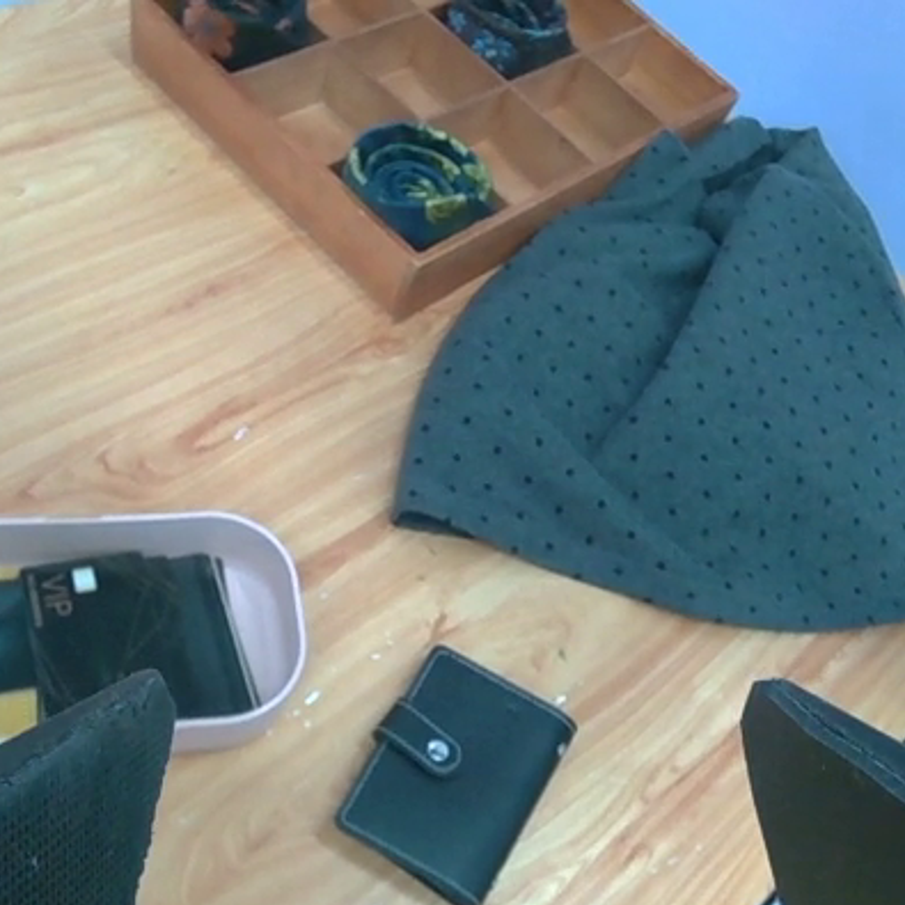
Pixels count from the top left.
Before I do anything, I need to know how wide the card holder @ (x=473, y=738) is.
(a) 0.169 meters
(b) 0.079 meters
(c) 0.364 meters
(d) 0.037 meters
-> b
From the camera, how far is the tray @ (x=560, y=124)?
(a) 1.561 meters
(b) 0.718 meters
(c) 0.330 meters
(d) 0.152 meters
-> b
